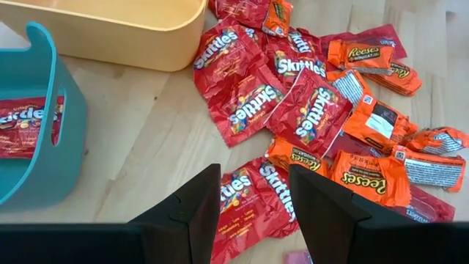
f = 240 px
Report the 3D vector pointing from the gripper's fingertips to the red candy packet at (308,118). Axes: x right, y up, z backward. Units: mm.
63, 35, -130

